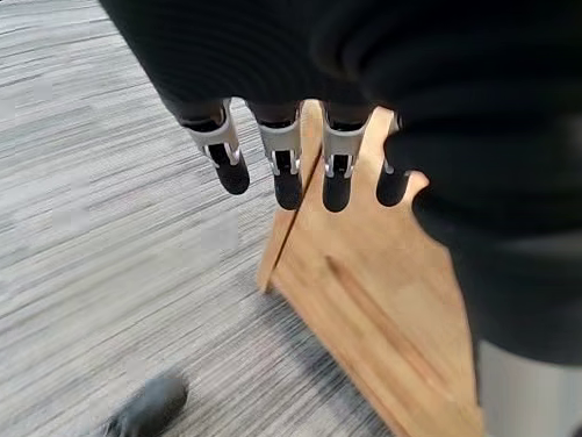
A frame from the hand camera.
1. Quick one: the spot at pixel (258, 351) or the spot at pixel (487, 270), which is farther out from the camera? Use a full sentence.
Of the spot at pixel (487, 270) and the spot at pixel (258, 351), the one sitting further away is the spot at pixel (258, 351).
2. What's the z-distance of the spot at pixel (313, 243) from the camera? Use a full sentence.
The spot at pixel (313, 243) is at a depth of 46.4 cm.
3. What's the length of the vector from the spot at pixel (238, 44) to the spot at pixel (313, 243)? Use a full sentence.
Taking depth into account, the spot at pixel (238, 44) and the spot at pixel (313, 243) are 39.6 cm apart.
4. Which of the spot at pixel (158, 152) and the spot at pixel (498, 355) is the camera farther from? Use a full sentence.
When the spot at pixel (158, 152) and the spot at pixel (498, 355) are compared by camera distance, the farther is the spot at pixel (158, 152).
5. What's the distance between the spot at pixel (258, 351) and the spot at pixel (498, 355)? Use a full sentence.
In the real scene, the spot at pixel (258, 351) and the spot at pixel (498, 355) are separated by 56.4 cm, point to point.
